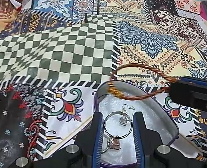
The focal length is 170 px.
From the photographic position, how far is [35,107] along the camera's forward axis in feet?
0.647

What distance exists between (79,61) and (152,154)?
0.184 m

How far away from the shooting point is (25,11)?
419 mm

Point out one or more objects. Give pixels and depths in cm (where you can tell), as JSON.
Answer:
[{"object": "thin silver hoop", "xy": [118, 125]}, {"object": "heart-shaped jewelry box", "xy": [150, 103], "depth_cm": 18.8}, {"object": "small stone ring", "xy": [113, 142]}, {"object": "red-and-gold braided bracelet", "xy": [137, 87]}]

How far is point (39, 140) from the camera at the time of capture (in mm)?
171

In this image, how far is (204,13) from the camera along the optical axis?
656mm

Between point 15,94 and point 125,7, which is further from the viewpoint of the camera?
point 125,7

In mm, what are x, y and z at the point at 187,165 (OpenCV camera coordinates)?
(38, 39, 64)

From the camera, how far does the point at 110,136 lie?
0.163 meters

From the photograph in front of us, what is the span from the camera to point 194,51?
293 millimetres

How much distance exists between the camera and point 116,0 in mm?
524

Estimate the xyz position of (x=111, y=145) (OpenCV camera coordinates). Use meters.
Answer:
(0.007, 0.060, 0.156)

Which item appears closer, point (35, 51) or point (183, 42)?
point (35, 51)

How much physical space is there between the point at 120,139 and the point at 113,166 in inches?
1.26

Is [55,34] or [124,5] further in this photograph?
[124,5]

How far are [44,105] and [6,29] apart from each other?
335mm

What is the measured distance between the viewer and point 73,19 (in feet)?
1.516

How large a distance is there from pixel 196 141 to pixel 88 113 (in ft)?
0.471
